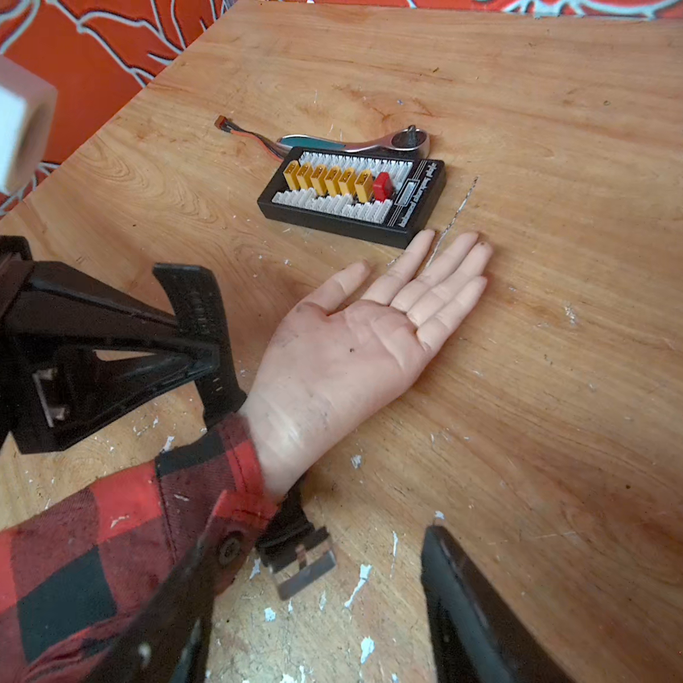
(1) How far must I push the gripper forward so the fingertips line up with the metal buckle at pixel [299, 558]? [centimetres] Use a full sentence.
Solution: The forward distance from the fingertips along the tool axis to the metal buckle at pixel [299, 558] is 7.1 centimetres.
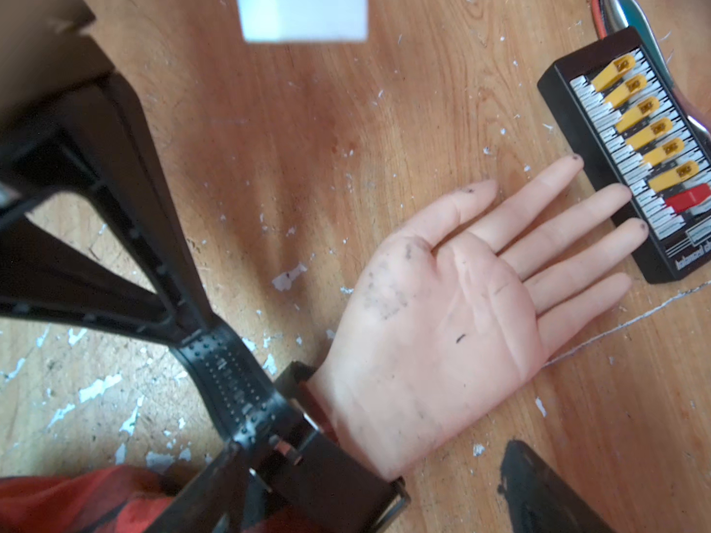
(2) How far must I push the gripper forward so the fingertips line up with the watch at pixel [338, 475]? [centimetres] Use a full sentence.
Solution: The forward distance from the fingertips along the tool axis to the watch at pixel [338, 475] is 1.5 centimetres.
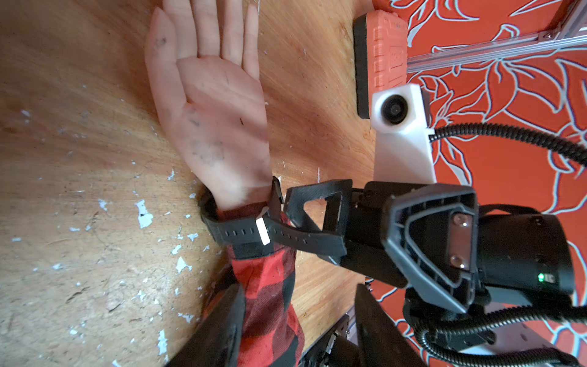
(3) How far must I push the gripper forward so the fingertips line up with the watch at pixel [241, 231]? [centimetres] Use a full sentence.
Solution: The forward distance from the fingertips along the tool axis to the watch at pixel [241, 231] is 6.1 centimetres.
